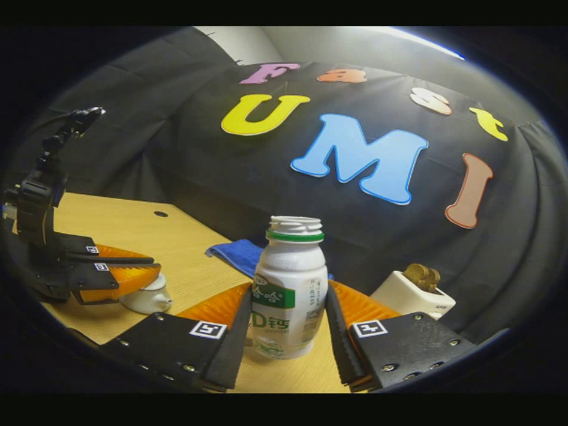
Operator: Would the bottle at (290, 282) make it through a 2.3 cm-wide passage?
[A] Yes
[B] No
Robot: B
Operator: Could you estimate how far the bottle at (290, 282) is from the camera?
[A] 11.7 cm
[B] 6.9 cm
Robot: A
